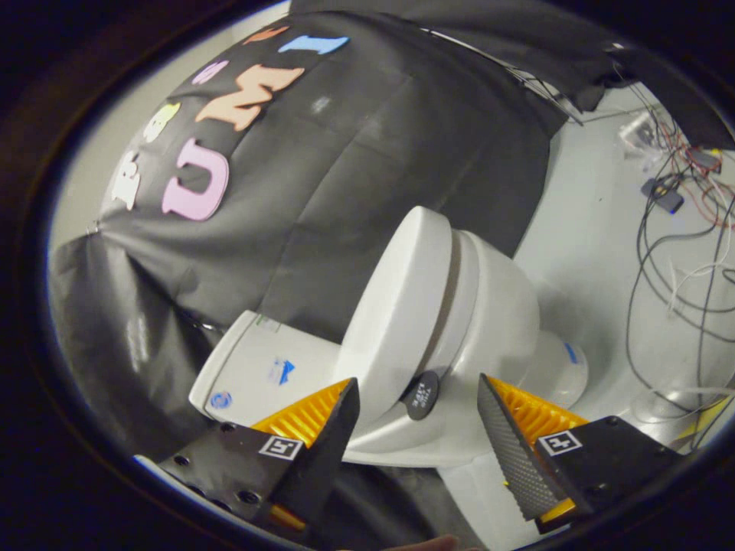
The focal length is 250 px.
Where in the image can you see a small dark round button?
[421, 394]

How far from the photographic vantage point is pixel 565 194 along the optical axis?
0.574 metres

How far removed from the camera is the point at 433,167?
0.652 meters

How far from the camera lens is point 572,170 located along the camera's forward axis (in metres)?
0.567

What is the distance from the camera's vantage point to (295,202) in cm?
69.5

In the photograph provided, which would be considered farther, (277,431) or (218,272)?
(218,272)

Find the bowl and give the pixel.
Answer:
(507,321)

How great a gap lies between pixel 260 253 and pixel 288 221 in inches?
5.84

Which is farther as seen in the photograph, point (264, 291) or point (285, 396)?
point (264, 291)

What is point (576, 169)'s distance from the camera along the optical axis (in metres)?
0.548

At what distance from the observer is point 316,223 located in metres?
0.713

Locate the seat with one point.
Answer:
[454, 295]

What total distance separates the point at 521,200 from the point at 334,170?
599 millimetres

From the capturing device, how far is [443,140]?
0.623 meters

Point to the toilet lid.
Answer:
[396, 314]

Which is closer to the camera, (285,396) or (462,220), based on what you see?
(285,396)

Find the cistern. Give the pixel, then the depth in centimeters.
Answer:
(262, 371), 45.0 centimeters

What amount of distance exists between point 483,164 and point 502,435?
0.796 m

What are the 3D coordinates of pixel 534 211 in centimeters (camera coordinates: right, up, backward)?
(54.9, 26.2, -69.0)

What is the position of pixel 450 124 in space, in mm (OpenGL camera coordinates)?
(219, 537, -604)

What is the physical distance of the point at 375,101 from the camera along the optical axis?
0.587 m

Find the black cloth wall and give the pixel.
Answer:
[354, 153]

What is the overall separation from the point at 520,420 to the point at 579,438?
3.4cm
